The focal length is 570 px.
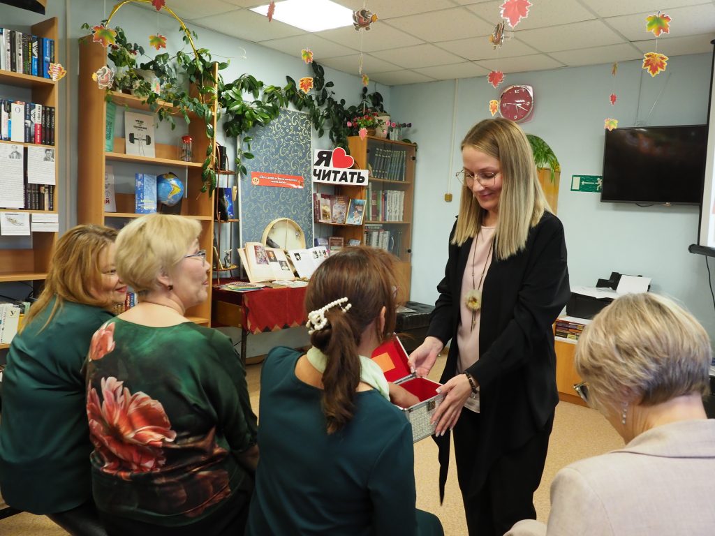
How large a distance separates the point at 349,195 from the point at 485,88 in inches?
64.0

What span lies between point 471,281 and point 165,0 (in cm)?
307

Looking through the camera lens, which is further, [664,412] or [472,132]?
[472,132]

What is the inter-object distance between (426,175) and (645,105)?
206 cm

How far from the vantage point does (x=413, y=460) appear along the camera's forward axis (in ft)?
3.46

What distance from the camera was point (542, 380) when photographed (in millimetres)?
1571

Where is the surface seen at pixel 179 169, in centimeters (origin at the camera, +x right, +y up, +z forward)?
(-130, 72, 414)

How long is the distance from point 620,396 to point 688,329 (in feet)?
0.50

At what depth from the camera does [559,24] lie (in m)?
3.73

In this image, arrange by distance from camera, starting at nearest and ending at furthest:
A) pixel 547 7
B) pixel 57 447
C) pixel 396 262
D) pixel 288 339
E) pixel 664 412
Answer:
pixel 664 412 < pixel 396 262 < pixel 57 447 < pixel 547 7 < pixel 288 339

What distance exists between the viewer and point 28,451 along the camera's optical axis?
155 centimetres

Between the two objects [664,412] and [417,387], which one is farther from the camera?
[417,387]

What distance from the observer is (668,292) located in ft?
14.7

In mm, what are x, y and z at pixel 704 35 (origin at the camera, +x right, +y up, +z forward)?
(2338, 1563, 3820)

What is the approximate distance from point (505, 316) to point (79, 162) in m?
3.13

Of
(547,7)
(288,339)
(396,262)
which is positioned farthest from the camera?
(288,339)

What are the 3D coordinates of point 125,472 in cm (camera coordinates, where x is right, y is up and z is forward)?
(-54, -47, 132)

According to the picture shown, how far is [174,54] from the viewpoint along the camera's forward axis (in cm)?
399

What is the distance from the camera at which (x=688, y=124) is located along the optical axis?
168 inches

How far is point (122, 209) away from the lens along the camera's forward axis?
383 cm

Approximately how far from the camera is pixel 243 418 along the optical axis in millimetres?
1431

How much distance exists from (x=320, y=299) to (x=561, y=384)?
11.9ft

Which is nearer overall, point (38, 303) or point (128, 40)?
point (38, 303)
